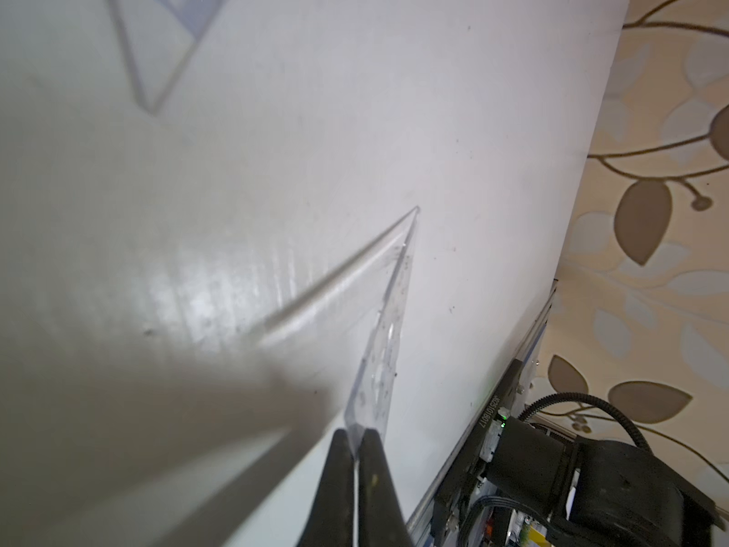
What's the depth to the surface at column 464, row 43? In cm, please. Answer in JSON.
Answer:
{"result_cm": 10.1}
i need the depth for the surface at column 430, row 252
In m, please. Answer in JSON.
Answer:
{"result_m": 0.123}
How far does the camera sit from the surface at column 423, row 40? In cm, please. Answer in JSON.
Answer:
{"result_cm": 8.4}
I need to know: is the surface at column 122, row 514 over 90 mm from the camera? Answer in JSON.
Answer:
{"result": false}
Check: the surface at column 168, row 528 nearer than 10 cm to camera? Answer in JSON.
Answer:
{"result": true}
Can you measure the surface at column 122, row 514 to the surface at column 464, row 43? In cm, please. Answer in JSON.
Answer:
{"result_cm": 14.5}
